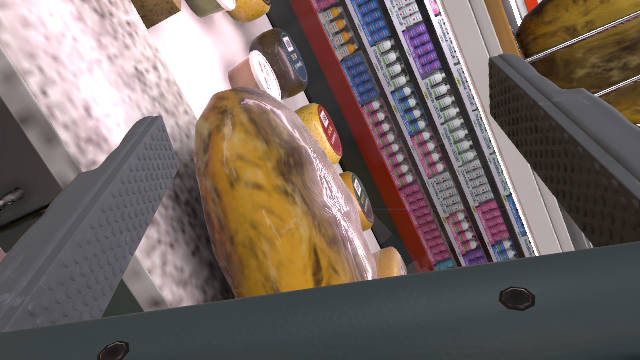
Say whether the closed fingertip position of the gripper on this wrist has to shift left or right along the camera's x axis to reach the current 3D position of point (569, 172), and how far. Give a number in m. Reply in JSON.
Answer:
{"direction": "right", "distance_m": 0.064}

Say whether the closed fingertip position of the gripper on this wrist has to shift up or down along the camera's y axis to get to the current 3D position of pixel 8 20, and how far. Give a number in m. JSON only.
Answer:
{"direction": "up", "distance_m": 0.106}

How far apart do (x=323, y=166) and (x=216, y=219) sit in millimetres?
160

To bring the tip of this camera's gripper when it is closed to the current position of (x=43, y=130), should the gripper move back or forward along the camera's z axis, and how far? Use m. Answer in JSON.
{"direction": "forward", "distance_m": 0.224}

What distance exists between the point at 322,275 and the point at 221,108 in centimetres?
20.4

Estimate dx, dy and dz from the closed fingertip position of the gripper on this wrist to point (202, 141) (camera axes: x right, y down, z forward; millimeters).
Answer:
(-123, -13, 321)

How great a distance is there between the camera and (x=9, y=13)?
430mm

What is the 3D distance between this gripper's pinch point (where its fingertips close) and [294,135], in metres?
0.369

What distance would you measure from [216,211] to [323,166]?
15.8cm

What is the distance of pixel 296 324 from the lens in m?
0.074

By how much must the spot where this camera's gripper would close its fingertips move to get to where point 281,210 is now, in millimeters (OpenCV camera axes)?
(-41, 57, 304)

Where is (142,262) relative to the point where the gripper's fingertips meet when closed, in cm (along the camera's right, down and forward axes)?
(-16.4, 10.1, 26.1)

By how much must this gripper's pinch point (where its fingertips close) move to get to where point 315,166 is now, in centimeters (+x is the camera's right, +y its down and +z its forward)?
(-0.7, 1.1, 38.1)

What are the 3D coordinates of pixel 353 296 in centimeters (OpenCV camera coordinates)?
(0.5, 1.7, 7.7)

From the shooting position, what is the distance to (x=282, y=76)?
120.9 centimetres

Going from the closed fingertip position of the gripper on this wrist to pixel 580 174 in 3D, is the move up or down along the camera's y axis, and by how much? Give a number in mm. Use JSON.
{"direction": "down", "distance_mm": 25}

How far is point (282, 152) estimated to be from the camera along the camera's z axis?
1.773 feet

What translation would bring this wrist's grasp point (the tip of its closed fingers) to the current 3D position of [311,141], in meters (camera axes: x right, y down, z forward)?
(-0.013, -0.020, 0.411)

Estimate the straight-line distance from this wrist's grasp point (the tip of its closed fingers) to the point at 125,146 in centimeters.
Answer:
7.7

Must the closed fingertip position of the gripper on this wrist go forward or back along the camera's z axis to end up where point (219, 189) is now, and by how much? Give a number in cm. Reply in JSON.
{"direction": "forward", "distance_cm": 29.9}
